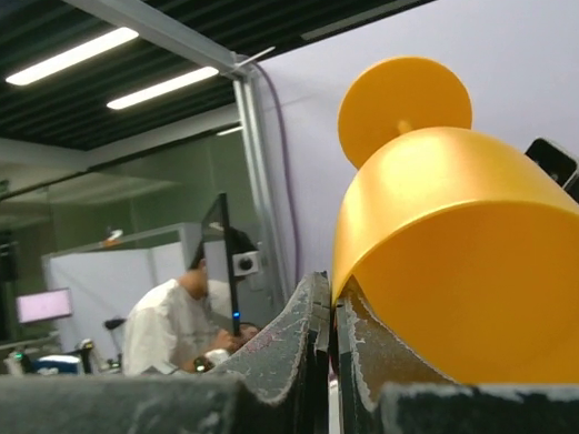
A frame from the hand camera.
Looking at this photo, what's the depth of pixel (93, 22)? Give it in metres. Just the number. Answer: 2.65
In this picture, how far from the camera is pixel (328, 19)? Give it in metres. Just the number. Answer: 2.78
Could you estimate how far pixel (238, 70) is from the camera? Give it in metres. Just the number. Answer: 0.83
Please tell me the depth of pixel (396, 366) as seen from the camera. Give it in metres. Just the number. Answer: 0.08
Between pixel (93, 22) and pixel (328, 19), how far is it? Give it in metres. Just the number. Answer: 1.27
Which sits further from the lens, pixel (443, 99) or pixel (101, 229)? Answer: pixel (101, 229)
